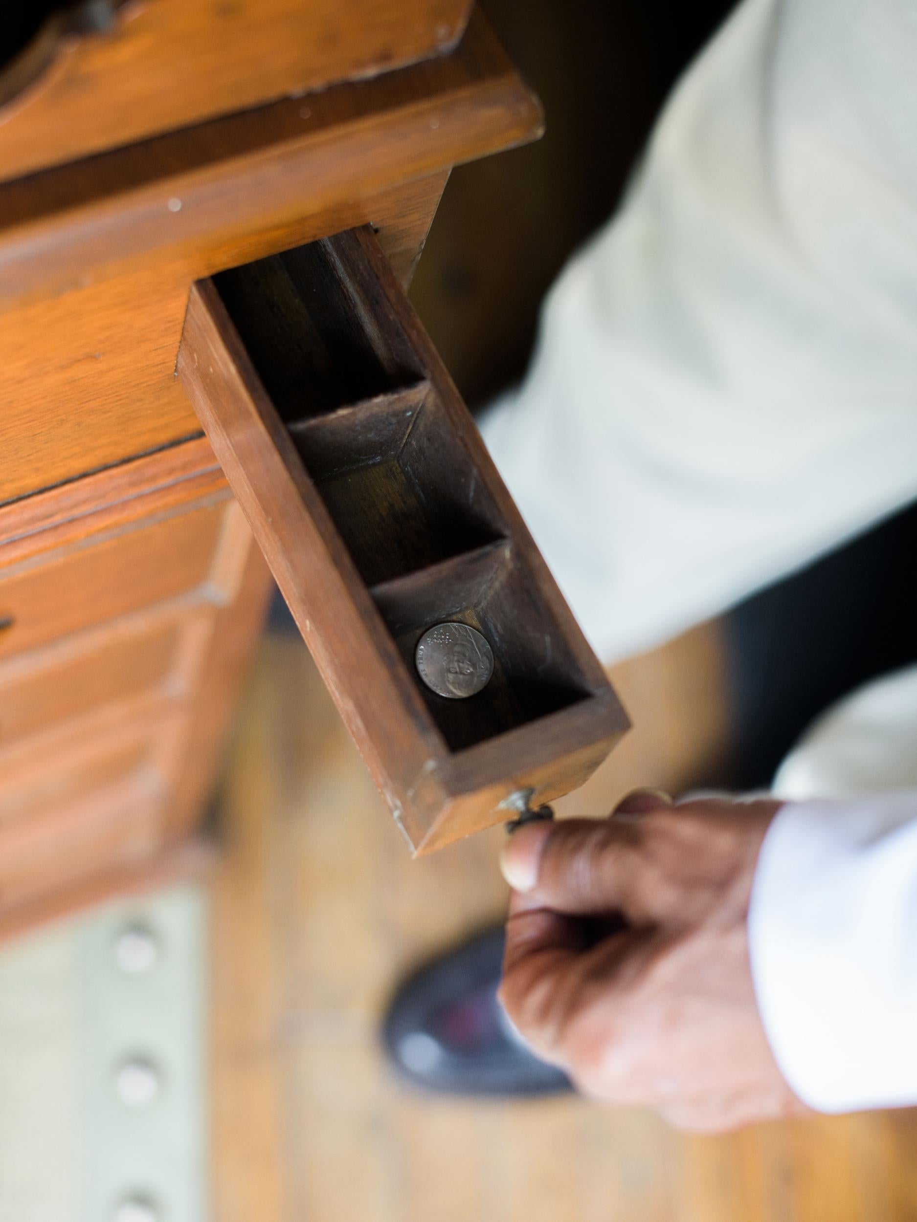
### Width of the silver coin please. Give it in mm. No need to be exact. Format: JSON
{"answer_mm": 24}

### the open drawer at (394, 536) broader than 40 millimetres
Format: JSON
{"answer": true}

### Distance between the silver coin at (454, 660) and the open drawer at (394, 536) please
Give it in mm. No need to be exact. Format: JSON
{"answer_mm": 43}

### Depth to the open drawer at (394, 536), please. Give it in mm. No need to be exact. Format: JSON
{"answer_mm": 507}

